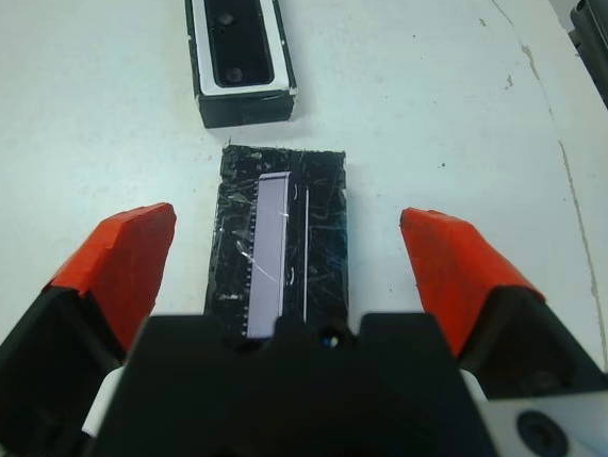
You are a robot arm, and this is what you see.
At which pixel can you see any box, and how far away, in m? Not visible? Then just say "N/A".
(x=237, y=50), 0.168 m
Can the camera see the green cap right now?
no
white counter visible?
yes
